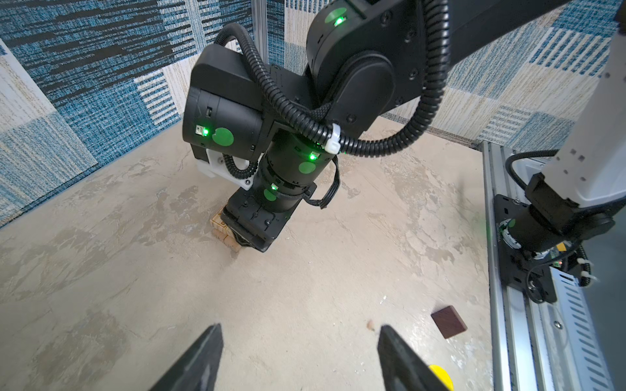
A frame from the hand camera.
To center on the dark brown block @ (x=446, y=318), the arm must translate right.
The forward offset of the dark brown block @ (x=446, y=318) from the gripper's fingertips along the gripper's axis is 13 cm.
